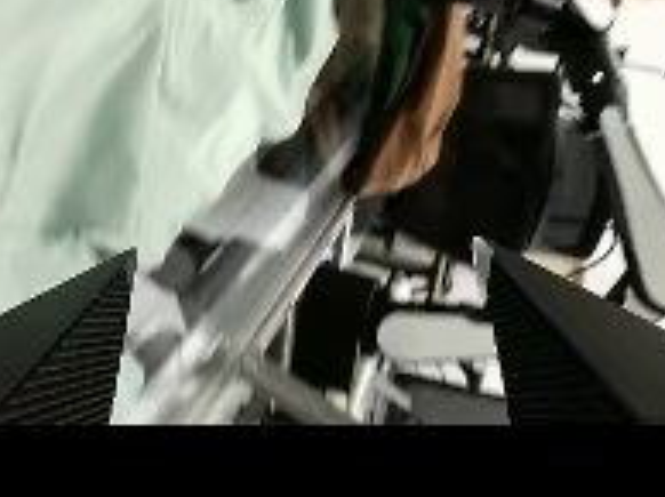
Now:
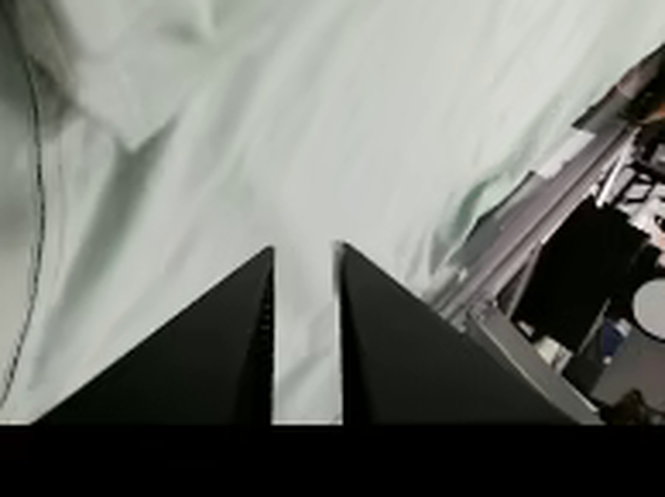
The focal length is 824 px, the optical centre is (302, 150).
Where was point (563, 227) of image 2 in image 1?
[309, 285]
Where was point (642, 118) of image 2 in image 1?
[356, 192]
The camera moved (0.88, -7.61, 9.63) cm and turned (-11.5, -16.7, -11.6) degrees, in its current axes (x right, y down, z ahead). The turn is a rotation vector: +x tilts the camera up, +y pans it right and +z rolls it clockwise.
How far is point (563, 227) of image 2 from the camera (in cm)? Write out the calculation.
Match in image 1: (309, 285)
Lens distortion: small
Without the rotation = (309, 285) rotated by (11.5, 16.7, 11.6) degrees = (543, 144)
Disparity in y = 144 − 227 = -83 px
Pixels from centre = 144 − 150 = -6 px
Depth = (focal length × move down − pixels from centre × move ahead) ÷ disparity = (824 × (-7.61) − (-6) × 9.63) ÷ (-83) = (-6270.64 − (-57.78)) ÷ (-83) = -6212.86 ÷ (-83) = 74.9 cm
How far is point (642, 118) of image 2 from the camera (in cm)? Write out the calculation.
Match in image 1: (356, 192)
Lens distortion: small
Without the rotation = (356, 192) rotated by (11.5, 16.7, 11.6) degrees = (617, 60)
Disparity in y = 60 − 118 = -58 px
Pixels from centre = 60 − 150 = -90 px
Depth = (focal length × move down − pixels from centre × move ahead) ÷ disparity = (824 × (-7.61) − (-90) × 9.63) ÷ (-58) = (-6270.64 − (-866.7)) ÷ (-58) = -5403.94 ÷ (-58) = 93.2 cm
